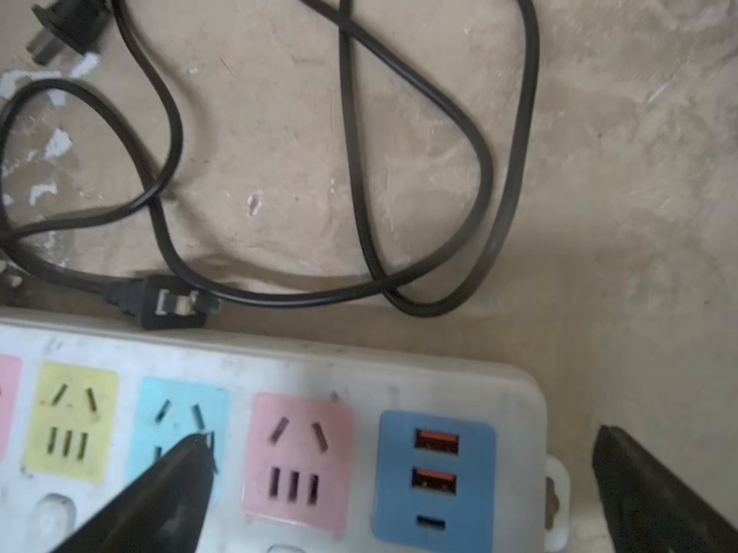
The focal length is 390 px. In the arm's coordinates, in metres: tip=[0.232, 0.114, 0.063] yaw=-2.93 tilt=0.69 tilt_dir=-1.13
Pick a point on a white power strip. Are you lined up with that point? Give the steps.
White power strip: at (382, 462)
Going straight down, the gripper lands at: (420, 425)
Gap right in the picture ≈ -0.012 m
Gap up in the picture ≈ -0.010 m
Picture right, in the arm's axes = (cos(yaw), sin(yaw)) = (cos(-2.93), sin(-2.93)) = (-0.978, -0.210)
Picture up, in the arm's axes = (-sin(yaw), cos(yaw)) = (0.210, -0.978)
Move = gap right · picture right + gap up · picture up = -0.012 · (-0.978, -0.210) + (-0.010) · (0.210, -0.978) = (0.010, 0.012) m
Goal = tip + move = (0.232, 0.114) + (0.010, 0.012) = (0.242, 0.126) m
Distance to move = √(0.010² + 0.012²) = 0.016 m
Lined up (within 0.02 m)? 0.016 < 0.02, so yes
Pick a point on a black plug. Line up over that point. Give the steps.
Black plug: at (164, 303)
Going straight down, the gripper lands at: (420, 425)
Gap right in the picture ≈ -0.097 m
Gap up in the picture ≈ 0.035 m
Picture right, in the arm's axes = (cos(yaw), sin(yaw)) = (cos(-2.93), sin(-2.93)) = (-0.978, -0.210)
Picture up, in the arm's axes = (-sin(yaw), cos(yaw)) = (0.210, -0.978)
Move = gap right · picture right + gap up · picture up = -0.097 · (-0.978, -0.210) + 0.035 · (0.210, -0.978) = (0.102, -0.014) m
Goal = tip + move = (0.232, 0.114) + (0.102, -0.014) = (0.334, 0.100) m
Distance to move = √(0.102² + (-0.014)²) = 0.103 m
Lined up to begin with (within 0.02 m)? 0.103 ≥ 0.02, so no
